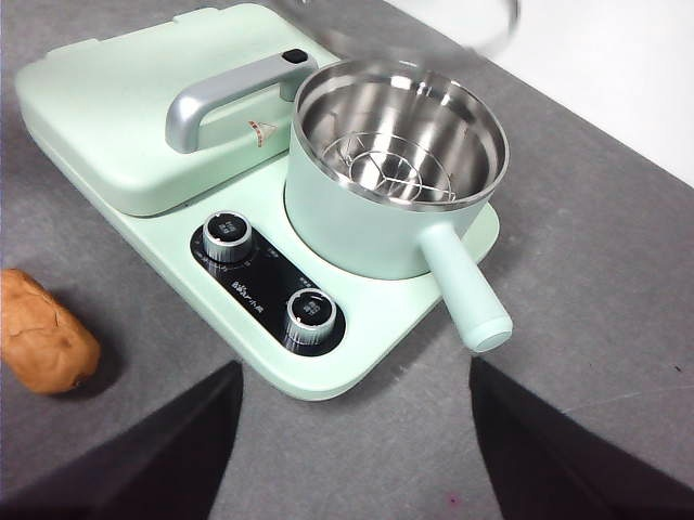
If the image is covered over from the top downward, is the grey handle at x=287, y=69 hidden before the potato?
Yes.
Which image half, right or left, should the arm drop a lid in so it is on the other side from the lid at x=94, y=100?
Right.
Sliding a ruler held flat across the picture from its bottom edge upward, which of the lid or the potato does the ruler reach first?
The potato.
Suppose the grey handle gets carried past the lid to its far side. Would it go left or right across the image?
Left.
